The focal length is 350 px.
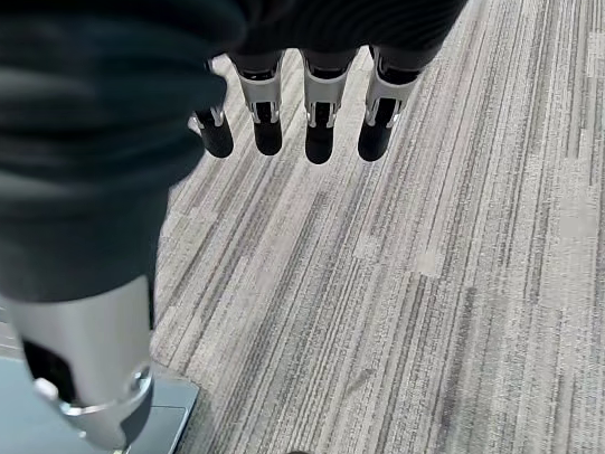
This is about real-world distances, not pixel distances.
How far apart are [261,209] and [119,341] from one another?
63.2cm

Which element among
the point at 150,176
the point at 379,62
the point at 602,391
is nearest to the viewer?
the point at 150,176

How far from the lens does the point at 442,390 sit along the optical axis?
47.6 cm

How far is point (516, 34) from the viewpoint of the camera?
74.5 centimetres

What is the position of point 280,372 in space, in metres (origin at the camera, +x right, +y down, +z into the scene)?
(-0.035, 0.223, 0.535)

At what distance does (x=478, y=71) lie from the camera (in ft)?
2.375

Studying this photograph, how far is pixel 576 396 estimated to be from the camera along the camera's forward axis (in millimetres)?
442

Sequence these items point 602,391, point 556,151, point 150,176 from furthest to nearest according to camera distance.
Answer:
point 556,151
point 602,391
point 150,176

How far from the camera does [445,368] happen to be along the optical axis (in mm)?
488

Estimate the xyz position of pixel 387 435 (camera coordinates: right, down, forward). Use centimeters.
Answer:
(11.2, 27.6, 46.6)

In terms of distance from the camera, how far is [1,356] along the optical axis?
0.872ft

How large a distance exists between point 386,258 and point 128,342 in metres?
0.543

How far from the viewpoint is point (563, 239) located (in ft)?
1.743

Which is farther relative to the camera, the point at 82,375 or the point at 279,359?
the point at 279,359

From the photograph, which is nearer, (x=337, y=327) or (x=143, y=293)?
(x=143, y=293)

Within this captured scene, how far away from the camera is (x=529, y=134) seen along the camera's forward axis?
62.8cm

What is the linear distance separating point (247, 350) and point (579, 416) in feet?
1.464

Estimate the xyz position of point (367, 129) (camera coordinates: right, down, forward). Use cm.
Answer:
(2.9, -4.4, 16.1)

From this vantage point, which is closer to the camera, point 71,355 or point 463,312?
point 71,355

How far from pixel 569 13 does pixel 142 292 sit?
0.986 m

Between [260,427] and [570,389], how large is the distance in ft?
1.347

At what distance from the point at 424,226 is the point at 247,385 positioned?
1.246 ft

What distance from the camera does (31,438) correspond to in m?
0.284
